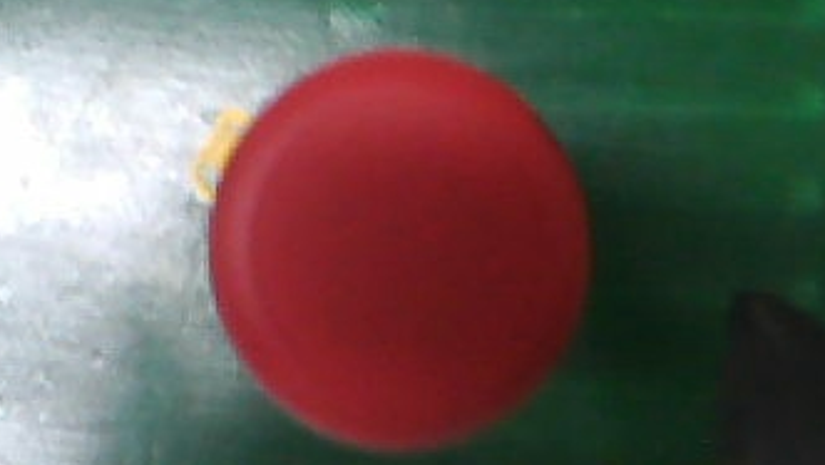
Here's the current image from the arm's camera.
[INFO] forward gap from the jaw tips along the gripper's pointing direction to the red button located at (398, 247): 2.2 cm
